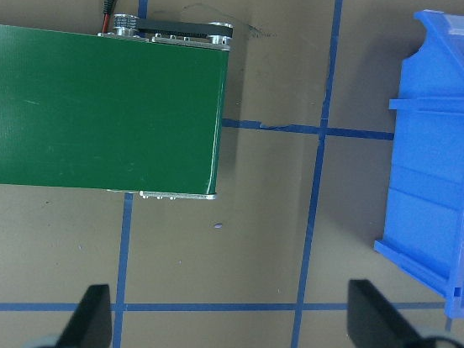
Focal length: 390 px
tool tip to the blue bin at (424, 234), distance please
Answer in centimeters. No need to be exact. Digits only.
39
